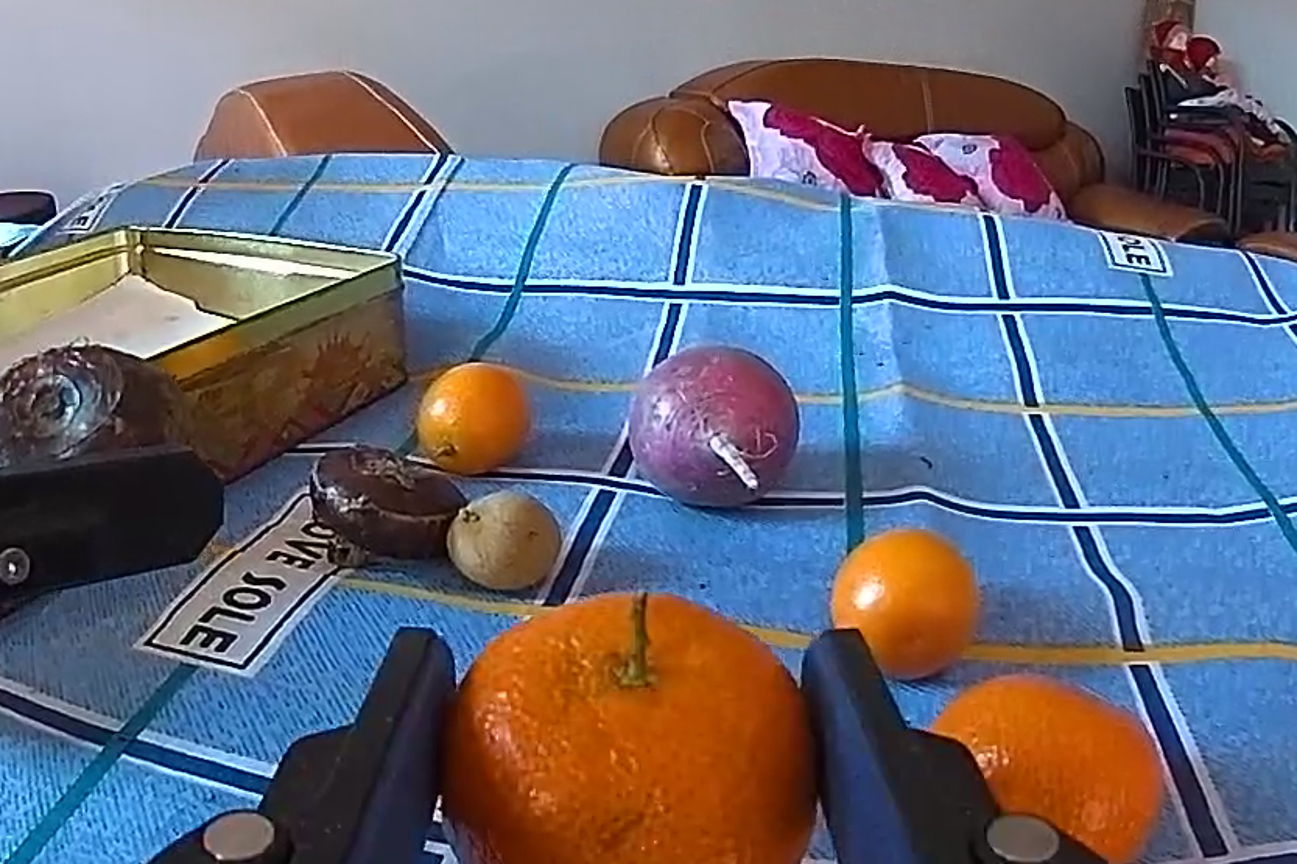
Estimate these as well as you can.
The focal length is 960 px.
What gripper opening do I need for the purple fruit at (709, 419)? 2.0 in.
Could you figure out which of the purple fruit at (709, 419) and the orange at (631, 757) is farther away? The purple fruit.
